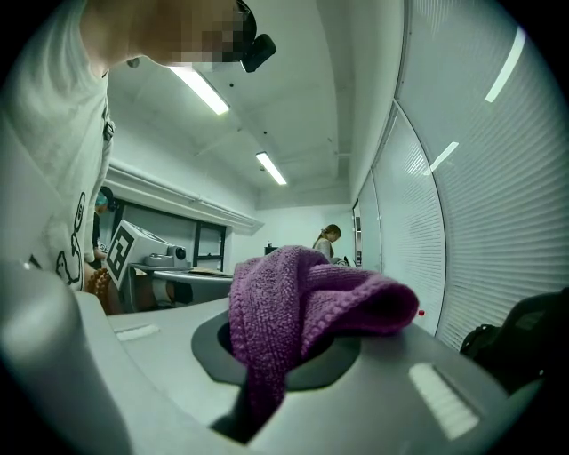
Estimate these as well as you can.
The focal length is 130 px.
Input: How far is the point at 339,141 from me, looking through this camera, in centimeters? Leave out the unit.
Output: 257.3
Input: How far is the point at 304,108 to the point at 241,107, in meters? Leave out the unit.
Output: 1.068
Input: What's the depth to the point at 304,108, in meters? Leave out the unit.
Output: 1.866
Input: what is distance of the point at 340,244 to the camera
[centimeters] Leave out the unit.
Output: 354.8
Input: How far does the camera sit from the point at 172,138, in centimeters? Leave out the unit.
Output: 198.7
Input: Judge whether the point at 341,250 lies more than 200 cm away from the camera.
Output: Yep.
